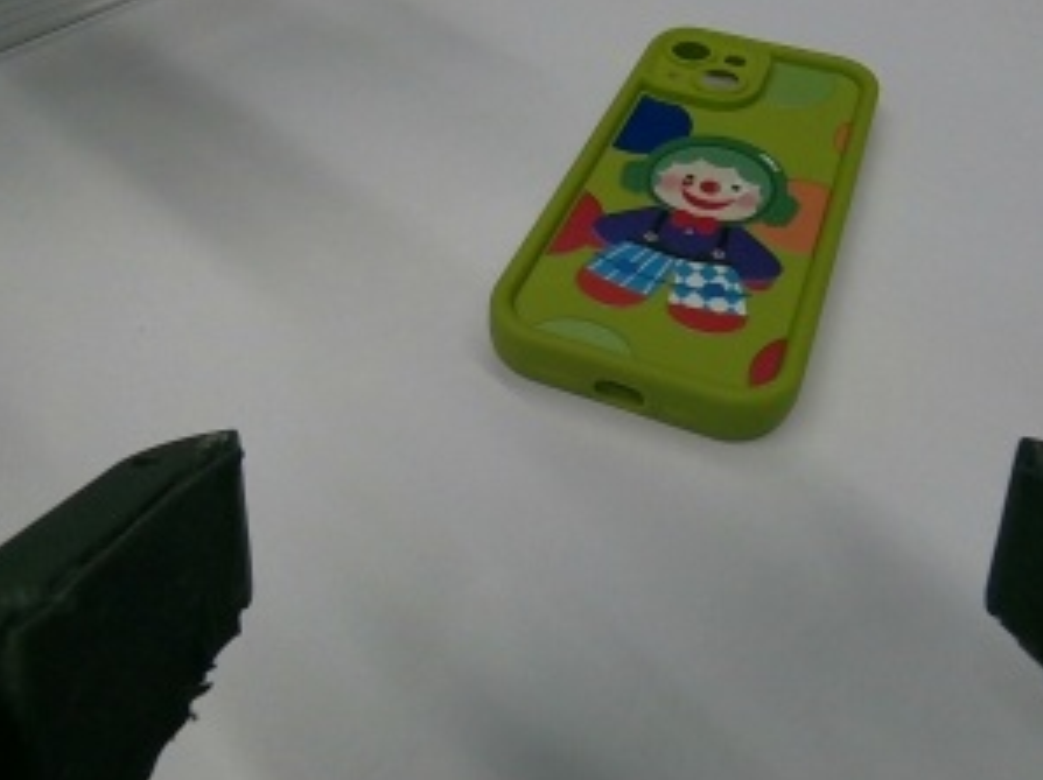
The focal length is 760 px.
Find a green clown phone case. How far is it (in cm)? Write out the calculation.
Pixel: (659, 295)
Opposite edges: (560, 186), (829, 262)
Size in the image = √((829 - 560)² + (262 - 186)²) = 280 px
Actual size ≈ 7.3 cm
Depth = focal length · actual size / size in the image = 760 · 7.3 / 280 = 19.8 cm
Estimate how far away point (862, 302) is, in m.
0.197
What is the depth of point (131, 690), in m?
0.065
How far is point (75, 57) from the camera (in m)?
0.283
